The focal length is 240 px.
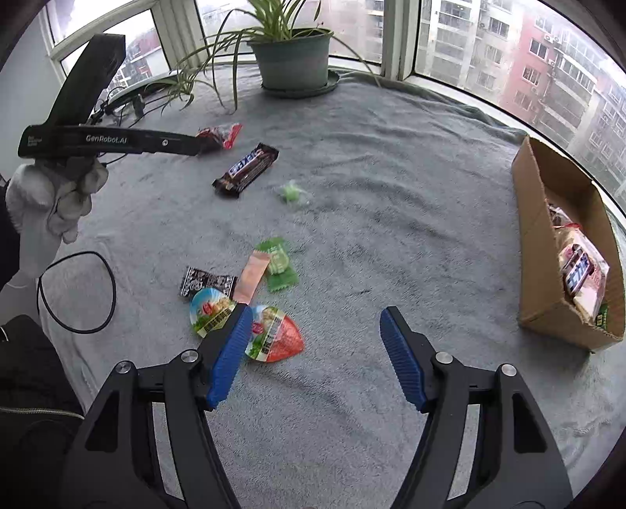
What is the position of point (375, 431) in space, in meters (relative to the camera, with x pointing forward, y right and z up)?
(0.132, 0.043, -0.129)

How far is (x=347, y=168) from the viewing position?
25.8 centimetres

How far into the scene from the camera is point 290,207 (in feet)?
0.770

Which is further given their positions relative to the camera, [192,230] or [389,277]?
[192,230]

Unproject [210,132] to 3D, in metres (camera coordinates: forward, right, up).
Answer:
(0.272, -0.138, 0.154)

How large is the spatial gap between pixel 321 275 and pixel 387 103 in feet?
1.051

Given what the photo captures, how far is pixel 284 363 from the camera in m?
0.162

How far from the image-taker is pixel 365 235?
213mm

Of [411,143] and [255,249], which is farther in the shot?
[411,143]

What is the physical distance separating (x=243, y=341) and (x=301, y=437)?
10.3cm

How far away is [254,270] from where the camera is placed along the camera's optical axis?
19.8 cm

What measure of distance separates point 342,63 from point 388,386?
1.896 feet

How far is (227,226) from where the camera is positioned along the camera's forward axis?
0.229 meters

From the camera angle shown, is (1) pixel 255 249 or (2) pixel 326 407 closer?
(2) pixel 326 407

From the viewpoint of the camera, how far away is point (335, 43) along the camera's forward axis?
0.399m

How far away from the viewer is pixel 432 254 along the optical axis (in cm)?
19.8

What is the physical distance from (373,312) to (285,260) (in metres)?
0.084
